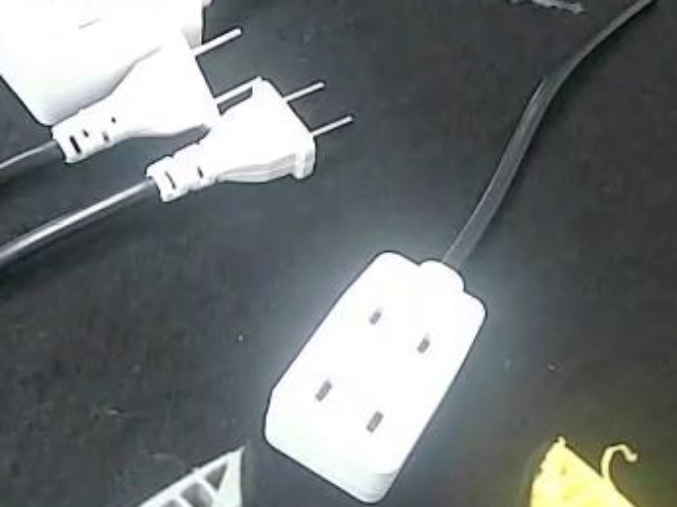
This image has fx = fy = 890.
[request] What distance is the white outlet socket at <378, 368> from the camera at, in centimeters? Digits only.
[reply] 18.0
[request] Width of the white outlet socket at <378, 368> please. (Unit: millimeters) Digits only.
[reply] 30
